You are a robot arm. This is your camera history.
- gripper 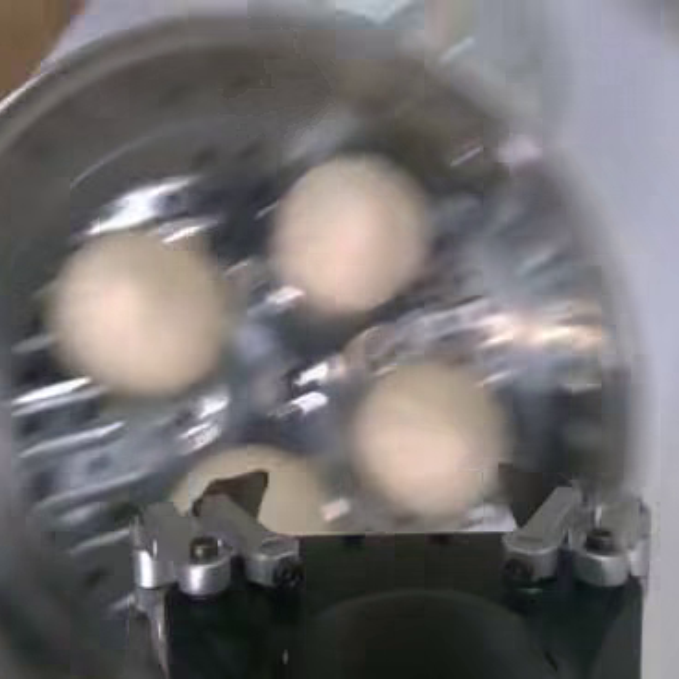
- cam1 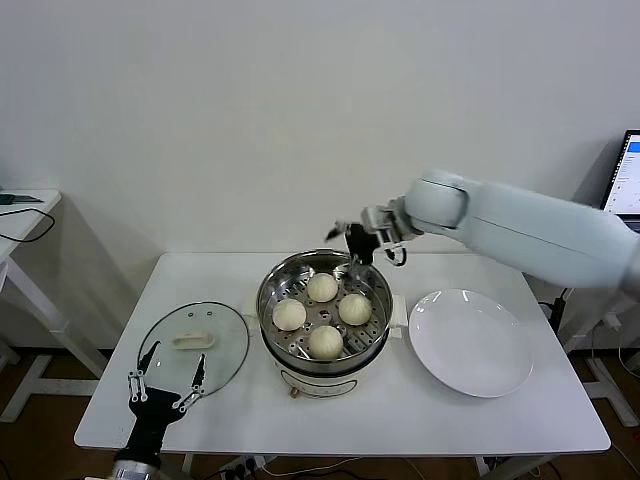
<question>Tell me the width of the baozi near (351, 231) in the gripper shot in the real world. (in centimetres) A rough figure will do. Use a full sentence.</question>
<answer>The physical width of the baozi near (351, 231) in the gripper shot comes out to 8 cm.</answer>
